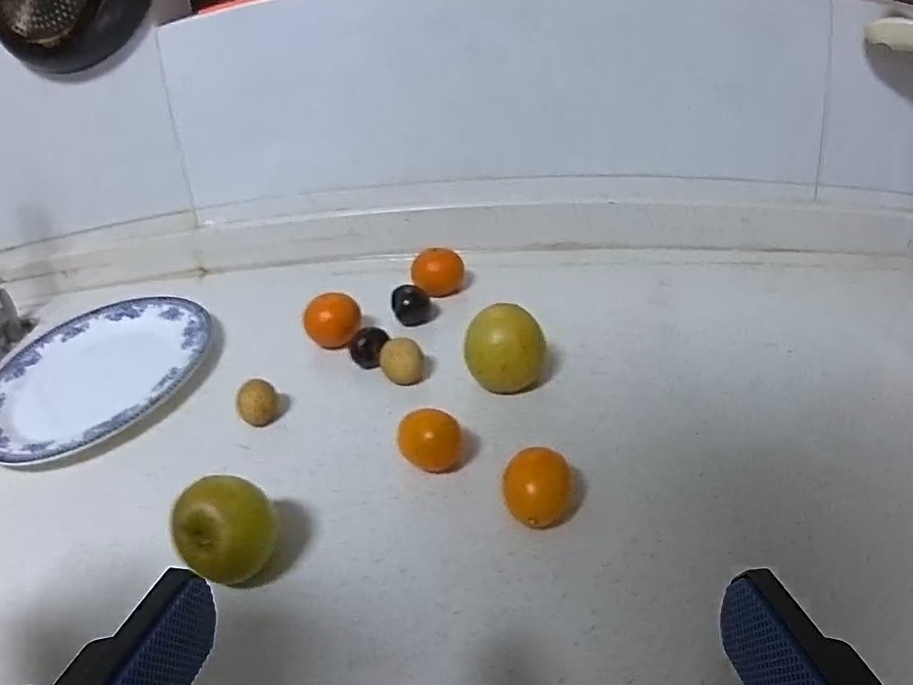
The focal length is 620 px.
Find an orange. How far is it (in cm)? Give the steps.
Location: (539, 475)
Endpoints: (537, 447), (537, 527)
Size in pixels = 527 − 447 = 80 px
Actual size ≈ 3.6 cm
Depth = focal length × actual size ÷ size in pixels = 620 × 3.6 ÷ 80 = 27.9 cm
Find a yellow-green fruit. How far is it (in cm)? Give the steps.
Location: (506, 348)
Endpoints: (505, 303), (505, 393)
Size in pixels = 393 − 303 = 90 px
Actual size ≈ 5.1 cm
Depth = focal length × actual size ÷ size in pixels = 620 × 5.1 ÷ 90 = 35.1 cm
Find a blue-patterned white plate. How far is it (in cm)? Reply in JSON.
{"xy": [111, 362], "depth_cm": 43.3}
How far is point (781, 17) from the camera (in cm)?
39.7
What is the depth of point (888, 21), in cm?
35.0
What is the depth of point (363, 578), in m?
0.261
